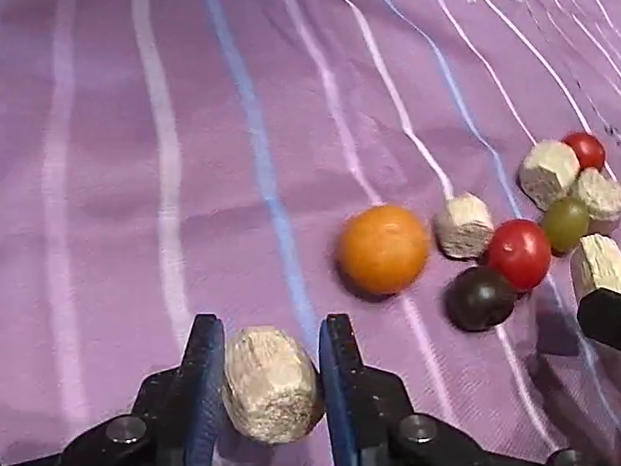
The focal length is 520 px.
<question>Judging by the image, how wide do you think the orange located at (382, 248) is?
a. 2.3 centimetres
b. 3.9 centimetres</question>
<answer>b</answer>
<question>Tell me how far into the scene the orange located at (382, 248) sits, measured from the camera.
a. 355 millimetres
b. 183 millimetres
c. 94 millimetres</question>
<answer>b</answer>
